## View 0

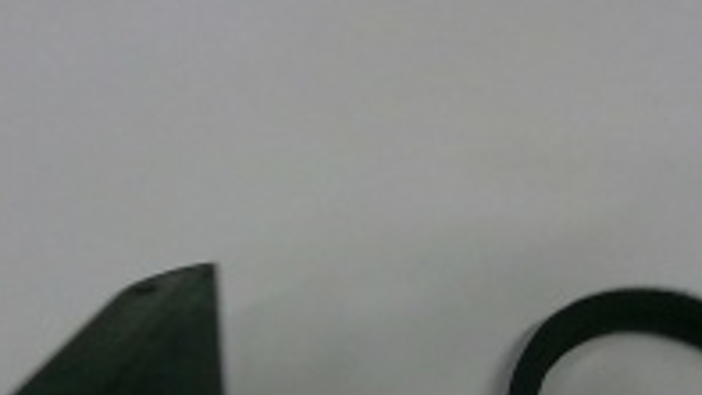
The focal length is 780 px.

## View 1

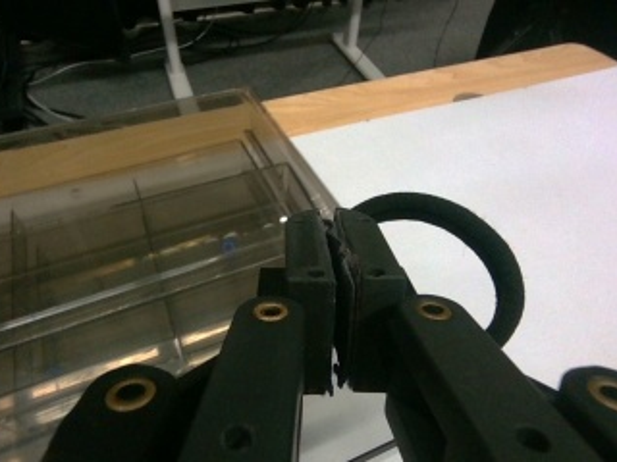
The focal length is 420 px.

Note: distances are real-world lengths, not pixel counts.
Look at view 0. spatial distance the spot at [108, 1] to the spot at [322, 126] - 2.6 inches
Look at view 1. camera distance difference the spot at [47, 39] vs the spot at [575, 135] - 42.1 inches
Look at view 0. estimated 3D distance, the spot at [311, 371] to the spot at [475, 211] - 1.8 inches
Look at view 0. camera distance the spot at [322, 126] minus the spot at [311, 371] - 1.5 inches
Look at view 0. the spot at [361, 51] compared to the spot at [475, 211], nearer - the spot at [475, 211]
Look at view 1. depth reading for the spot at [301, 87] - 65.2 inches
